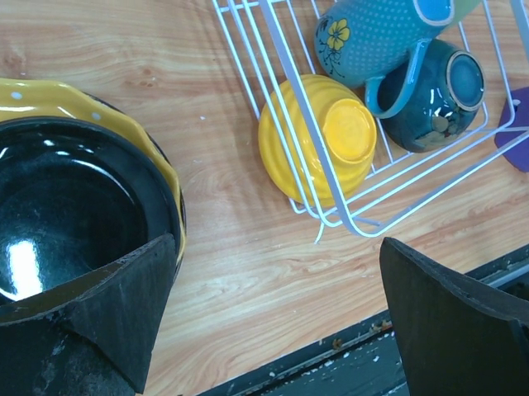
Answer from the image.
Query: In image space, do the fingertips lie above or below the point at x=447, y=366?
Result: above
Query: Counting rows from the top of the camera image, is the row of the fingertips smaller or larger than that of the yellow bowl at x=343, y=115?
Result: larger
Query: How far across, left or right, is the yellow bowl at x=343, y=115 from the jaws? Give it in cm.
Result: right 5.3 cm
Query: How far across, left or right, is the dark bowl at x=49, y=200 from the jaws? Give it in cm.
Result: left 15.3 cm
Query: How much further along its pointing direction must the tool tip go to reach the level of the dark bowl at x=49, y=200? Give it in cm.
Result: 6.8 cm
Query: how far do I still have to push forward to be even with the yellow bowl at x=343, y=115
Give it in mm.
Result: 164 mm
